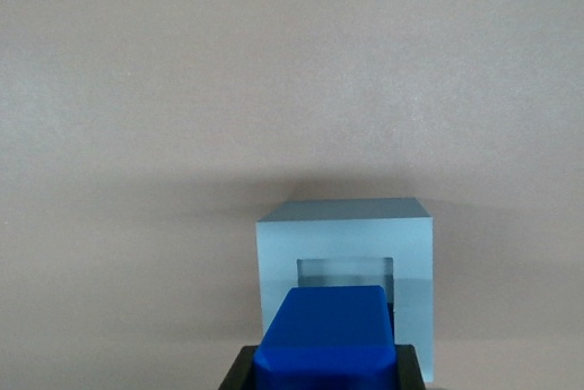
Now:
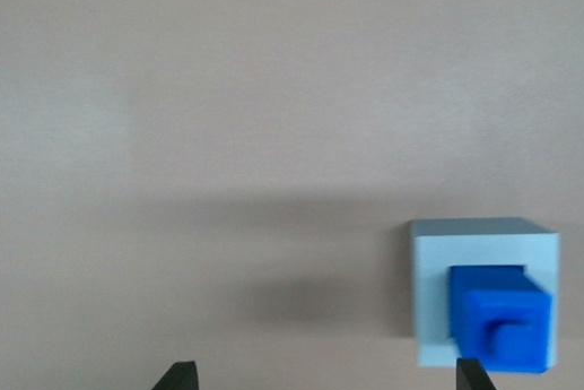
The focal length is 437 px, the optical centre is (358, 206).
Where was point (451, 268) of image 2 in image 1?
[299, 264]
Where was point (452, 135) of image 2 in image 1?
[328, 98]
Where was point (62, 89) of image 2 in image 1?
out of view
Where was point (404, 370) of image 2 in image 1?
hidden
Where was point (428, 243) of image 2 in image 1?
[268, 231]
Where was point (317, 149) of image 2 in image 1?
[164, 117]
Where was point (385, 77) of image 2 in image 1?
[244, 26]
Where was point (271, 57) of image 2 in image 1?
out of view
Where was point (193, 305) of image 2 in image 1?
[23, 311]
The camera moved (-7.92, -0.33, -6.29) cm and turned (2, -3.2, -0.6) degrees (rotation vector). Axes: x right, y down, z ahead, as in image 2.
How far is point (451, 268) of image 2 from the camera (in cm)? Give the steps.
Same point in image 1: (299, 264)
Lens distortion: small
With the camera's turn undone = (299, 264) rotated by (-2, 3.2, 0.6) degrees = (323, 279)
Parallax in x = 323 - 451 = -128 px
Pixels from centre = 323 - 358 = -35 px
Depth = (focal length × move right - pixels from centre × move ahead) / parallax = (437 × (-7.92) - (-35) × (-6.29)) / (-128) = (-3461.04 - 220.15) / (-128) = -3681.19 / (-128) = 28.8 cm
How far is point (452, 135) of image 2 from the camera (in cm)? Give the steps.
Same point in image 1: (328, 98)
Lens distortion: small
With the camera's turn undone = (328, 98) rotated by (-2, 3.2, 0.6) degrees = (354, 114)
Parallax in x = 354 - 452 = -98 px
Pixels from centre = 354 - 358 = -4 px
Depth = (focal length × move right - pixels from centre × move ahead) / parallax = (437 × (-7.92) - (-4) × (-6.29)) / (-98) = (-3461.04 - 25.16) / (-98) = -3486.2 / (-98) = 35.6 cm
